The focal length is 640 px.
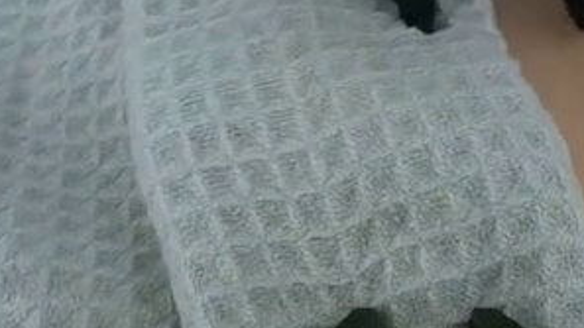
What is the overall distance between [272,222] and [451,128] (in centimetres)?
3.6

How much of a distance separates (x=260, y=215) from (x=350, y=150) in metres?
0.019

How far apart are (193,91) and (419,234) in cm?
5.0

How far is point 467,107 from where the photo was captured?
0.377 feet

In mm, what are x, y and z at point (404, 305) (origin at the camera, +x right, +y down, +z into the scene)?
(19, 24, 104)

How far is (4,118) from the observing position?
0.463ft

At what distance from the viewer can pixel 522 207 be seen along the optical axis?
105 mm

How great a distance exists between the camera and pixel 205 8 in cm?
13.4

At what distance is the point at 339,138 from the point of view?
4.49 inches

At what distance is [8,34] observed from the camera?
153 mm

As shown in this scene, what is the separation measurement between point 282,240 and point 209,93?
0.032m

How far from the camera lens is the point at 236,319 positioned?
0.343 ft

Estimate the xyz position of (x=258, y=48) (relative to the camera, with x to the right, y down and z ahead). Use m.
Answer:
(-0.006, -0.022, 0.126)

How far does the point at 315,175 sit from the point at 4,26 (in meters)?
0.086

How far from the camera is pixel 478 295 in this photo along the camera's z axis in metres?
0.103

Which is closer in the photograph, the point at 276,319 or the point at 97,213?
the point at 276,319

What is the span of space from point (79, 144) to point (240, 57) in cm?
4.0

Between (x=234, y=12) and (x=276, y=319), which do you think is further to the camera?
(x=234, y=12)

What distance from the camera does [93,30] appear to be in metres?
0.151

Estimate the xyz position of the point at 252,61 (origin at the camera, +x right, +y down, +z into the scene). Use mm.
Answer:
(-7, -19, 125)
